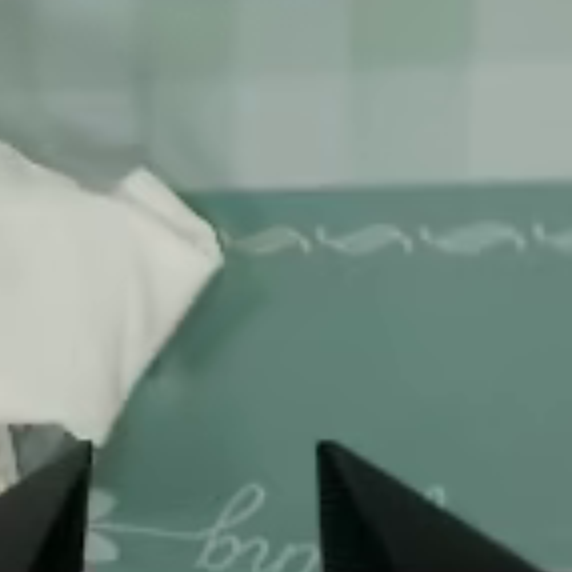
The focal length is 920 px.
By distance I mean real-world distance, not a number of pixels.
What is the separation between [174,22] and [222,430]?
0.16 meters

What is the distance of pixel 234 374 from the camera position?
358mm

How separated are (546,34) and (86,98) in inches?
6.69

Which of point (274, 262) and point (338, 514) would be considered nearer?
point (338, 514)

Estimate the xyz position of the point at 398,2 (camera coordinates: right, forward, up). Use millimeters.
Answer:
(39, 324, 99)

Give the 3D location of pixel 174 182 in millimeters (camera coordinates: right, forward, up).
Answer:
(-43, 351, 40)

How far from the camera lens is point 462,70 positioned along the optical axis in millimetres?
321

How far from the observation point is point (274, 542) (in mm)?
366

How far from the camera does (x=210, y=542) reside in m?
0.37

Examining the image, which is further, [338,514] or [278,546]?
[278,546]

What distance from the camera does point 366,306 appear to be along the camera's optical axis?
1.110ft

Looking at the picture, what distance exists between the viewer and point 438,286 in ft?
1.08

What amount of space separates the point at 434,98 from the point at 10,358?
17.7cm

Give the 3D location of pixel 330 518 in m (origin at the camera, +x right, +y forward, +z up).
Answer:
(0.009, 0.184, -0.046)

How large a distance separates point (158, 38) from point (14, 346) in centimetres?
12.8

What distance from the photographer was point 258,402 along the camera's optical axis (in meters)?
0.36

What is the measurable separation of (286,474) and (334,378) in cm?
4.5

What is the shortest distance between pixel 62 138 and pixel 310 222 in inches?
4.23

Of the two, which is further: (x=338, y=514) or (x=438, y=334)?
(x=438, y=334)

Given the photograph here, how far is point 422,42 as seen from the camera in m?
0.32

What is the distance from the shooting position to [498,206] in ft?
1.05
